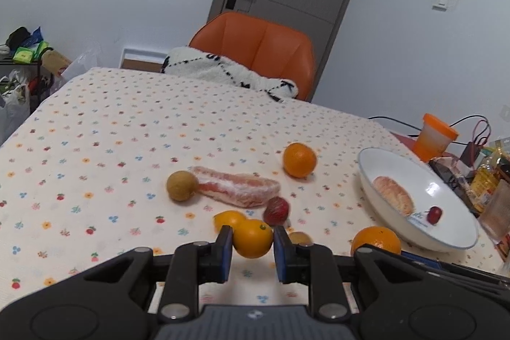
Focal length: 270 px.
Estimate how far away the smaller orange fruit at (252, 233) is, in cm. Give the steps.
Physical size ≈ 2.2 cm
Edges: (252, 219), (252, 258)
Size in the image = 258 - 219 = 39 px
Distance from the camera = focal length * physical size / size in the image = 270 * 2.2 / 39 = 15.2 cm
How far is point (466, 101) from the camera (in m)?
0.80
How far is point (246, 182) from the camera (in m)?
0.24
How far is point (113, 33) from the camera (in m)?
1.35
